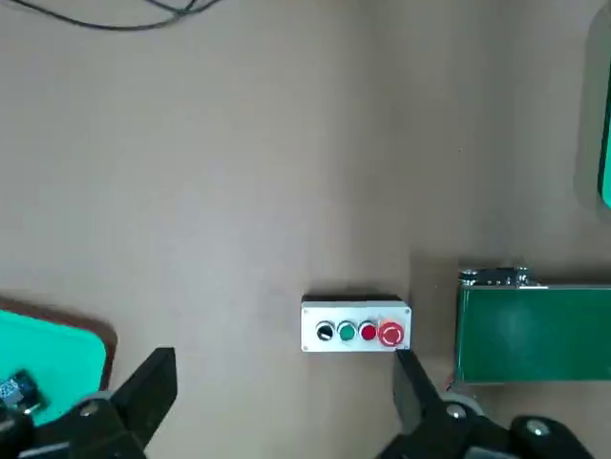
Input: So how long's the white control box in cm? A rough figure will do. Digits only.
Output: 17
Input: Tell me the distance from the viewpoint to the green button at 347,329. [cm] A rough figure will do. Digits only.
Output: 56
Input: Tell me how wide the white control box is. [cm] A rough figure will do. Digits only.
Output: 8
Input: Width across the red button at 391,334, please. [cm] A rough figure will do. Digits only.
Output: 4
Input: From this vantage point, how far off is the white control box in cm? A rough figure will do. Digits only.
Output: 56
